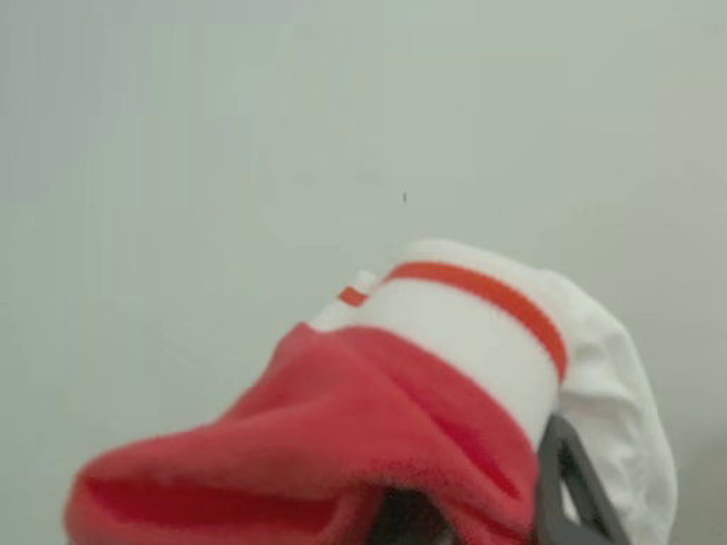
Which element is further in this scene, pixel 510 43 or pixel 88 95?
pixel 510 43

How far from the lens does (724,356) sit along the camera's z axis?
3.586ft

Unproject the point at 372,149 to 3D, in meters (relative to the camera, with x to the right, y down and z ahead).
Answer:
(0.012, -0.119, 0.716)

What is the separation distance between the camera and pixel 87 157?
0.607 m

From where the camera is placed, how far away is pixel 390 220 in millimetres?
745

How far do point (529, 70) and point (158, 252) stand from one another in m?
0.434

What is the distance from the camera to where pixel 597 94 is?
2.729 feet

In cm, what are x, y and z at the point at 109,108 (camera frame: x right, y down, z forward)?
(-19.5, -12.6, 60.5)

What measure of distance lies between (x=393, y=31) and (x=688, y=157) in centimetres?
48.0

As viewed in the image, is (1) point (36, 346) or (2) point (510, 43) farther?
(2) point (510, 43)

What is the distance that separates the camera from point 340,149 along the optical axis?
2.306ft

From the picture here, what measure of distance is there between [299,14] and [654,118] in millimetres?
482

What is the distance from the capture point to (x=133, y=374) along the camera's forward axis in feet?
2.158

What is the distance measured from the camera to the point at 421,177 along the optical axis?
74.8cm

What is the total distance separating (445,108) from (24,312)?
43.3 centimetres

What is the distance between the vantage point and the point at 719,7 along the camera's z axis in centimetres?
88.9

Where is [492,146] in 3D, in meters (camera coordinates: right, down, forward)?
(0.144, -0.138, 0.781)

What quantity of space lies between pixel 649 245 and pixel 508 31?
0.373 m

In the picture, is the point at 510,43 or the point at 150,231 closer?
the point at 150,231

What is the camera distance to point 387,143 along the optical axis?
2.375 ft

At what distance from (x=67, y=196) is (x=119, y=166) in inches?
1.85
